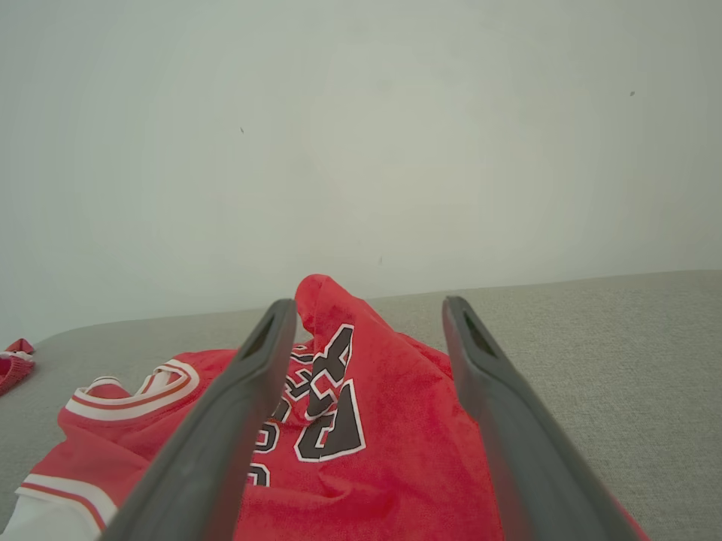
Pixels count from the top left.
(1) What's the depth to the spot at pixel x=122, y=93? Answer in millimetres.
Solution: 644 millimetres
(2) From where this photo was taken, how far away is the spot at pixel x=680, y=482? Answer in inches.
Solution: 7.0 inches
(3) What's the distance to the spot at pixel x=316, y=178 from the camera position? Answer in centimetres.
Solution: 61.3 centimetres
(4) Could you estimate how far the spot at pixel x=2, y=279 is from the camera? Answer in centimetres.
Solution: 85.4 centimetres
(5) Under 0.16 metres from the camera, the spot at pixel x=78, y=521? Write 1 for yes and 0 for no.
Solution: 0
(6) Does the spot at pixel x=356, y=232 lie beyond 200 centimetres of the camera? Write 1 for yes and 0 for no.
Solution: 0
